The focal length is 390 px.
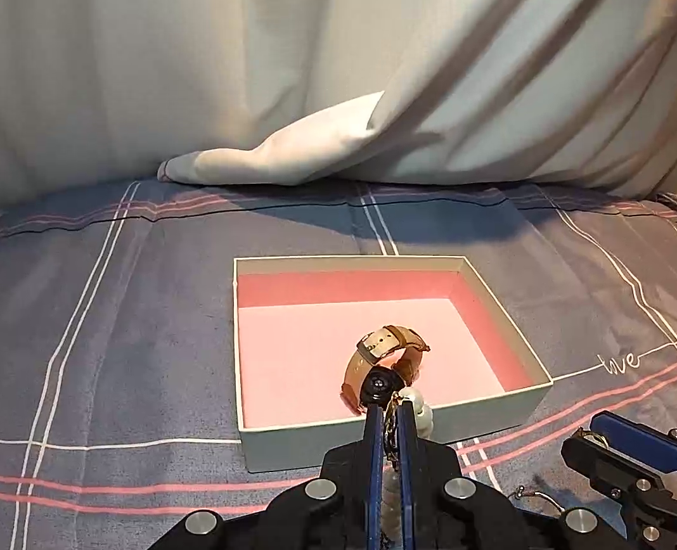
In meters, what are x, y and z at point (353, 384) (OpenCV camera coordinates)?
(0.009, 0.069, 0.241)

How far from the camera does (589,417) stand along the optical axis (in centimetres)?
24.5

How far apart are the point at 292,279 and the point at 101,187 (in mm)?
367

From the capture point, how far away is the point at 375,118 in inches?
13.00

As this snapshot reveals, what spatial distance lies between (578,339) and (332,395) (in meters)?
0.24

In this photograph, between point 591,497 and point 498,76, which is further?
point 498,76

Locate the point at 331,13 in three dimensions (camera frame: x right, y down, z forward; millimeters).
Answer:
(-16, -270, 336)

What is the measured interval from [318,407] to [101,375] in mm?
173

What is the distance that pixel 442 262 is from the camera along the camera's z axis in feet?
1.10

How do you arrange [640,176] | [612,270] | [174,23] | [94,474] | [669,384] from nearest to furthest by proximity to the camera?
[94,474], [669,384], [174,23], [612,270], [640,176]

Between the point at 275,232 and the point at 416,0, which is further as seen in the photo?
the point at 275,232

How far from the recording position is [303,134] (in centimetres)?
38.3

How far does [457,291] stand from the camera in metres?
0.35

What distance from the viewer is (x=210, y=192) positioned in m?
0.47

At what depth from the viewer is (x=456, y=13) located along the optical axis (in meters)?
0.25

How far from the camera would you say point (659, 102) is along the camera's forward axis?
0.45 meters

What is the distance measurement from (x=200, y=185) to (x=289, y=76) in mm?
179

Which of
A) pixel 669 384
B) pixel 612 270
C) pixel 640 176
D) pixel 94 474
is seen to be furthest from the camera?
pixel 640 176

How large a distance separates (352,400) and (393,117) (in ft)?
0.79

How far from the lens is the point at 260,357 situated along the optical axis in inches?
11.04

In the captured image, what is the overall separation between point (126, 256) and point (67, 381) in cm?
16.2

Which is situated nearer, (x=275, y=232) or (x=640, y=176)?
(x=275, y=232)

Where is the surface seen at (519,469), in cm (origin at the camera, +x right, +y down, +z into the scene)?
(12.1, 13.2, 22.0)
